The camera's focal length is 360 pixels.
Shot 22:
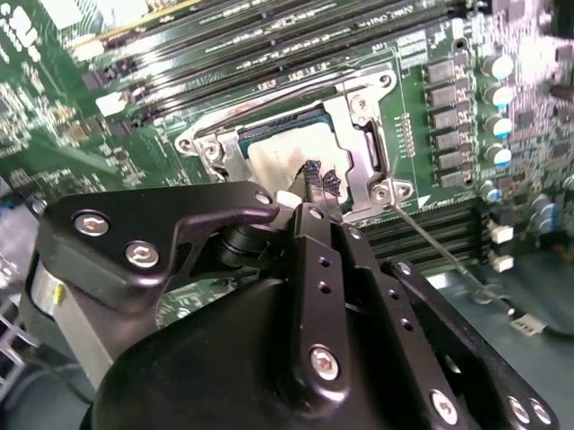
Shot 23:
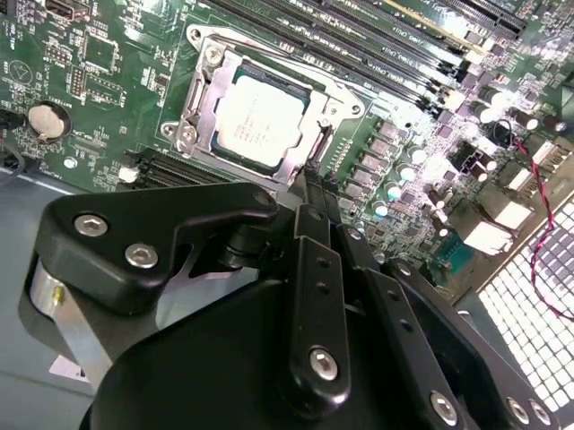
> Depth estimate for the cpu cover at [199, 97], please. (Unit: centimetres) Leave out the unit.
19.5
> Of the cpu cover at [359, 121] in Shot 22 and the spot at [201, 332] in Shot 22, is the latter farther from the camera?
No.
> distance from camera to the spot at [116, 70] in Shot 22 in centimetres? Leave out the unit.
13.8
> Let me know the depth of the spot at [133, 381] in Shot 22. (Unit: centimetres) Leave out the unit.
5.2
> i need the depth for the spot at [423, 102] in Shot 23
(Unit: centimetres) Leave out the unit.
19.2
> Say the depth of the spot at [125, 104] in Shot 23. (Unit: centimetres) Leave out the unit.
20.3
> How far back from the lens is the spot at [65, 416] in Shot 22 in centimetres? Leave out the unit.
21.2
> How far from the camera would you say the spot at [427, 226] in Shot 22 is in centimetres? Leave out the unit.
18.9
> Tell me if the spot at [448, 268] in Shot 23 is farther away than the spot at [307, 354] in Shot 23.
Yes.
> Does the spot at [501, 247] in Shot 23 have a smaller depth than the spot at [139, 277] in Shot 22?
No.
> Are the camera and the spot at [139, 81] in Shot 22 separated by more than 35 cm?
No.
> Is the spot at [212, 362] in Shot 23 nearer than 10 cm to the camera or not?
Yes.
